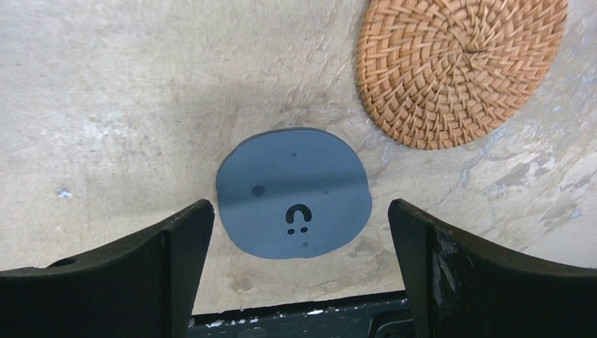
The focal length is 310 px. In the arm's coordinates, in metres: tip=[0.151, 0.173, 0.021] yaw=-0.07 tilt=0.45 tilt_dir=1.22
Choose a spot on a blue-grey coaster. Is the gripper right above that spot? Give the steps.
Blue-grey coaster: pixel (293, 188)
Spot straight below the gripper: (298, 194)
Error right in the picture ≈ -0.002 m
Error up in the picture ≈ 0.003 m
Picture right, in the arm's axes = (cos(yaw), sin(yaw)) = (cos(-0.07), sin(-0.07)) = (0.998, -0.070)
Picture up, in the arm's axes = (-sin(yaw), cos(yaw)) = (0.070, 0.998)
Move = error right · picture right + error up · picture up = -0.002 · (0.998, -0.070) + 0.003 · (0.070, 0.998) = (-0.002, 0.003) m
New position = tip + move = (0.151, 0.173) + (-0.002, 0.003) = (0.149, 0.176) m
Length of the move = √((-0.002)² + 0.003²) = 0.004 m
Lined up (within 0.02 m)? 0.004 < 0.02, so yes
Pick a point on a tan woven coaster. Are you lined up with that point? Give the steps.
Tan woven coaster: pixel (457, 55)
Spot straight below the gripper: (298, 194)
Error right in the picture ≈ 0.074 m
Error up in the picture ≈ 0.066 m
Picture right, in the arm's axes = (cos(yaw), sin(yaw)) = (cos(-0.07), sin(-0.07)) = (0.998, -0.070)
Picture up, in the arm's axes = (-sin(yaw), cos(yaw)) = (0.070, 0.998)
Move = error right · picture right + error up · picture up = 0.074 · (0.998, -0.070) + 0.066 · (0.070, 0.998) = (0.078, 0.061) m
New position = tip + move = (0.151, 0.173) + (0.078, 0.061) = (0.229, 0.234) m
Length of the move = √(0.078² + 0.061²) = 0.099 m
Lined up (within 0.02 m)? 0.099 ≥ 0.02, so no
